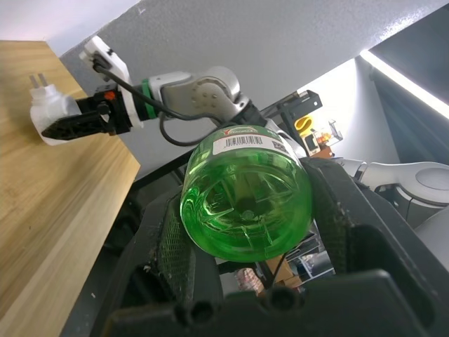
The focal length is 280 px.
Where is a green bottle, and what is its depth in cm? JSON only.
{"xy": [247, 196], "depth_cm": 9.2}
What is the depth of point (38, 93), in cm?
31.3
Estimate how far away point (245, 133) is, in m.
0.10
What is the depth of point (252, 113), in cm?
38.1
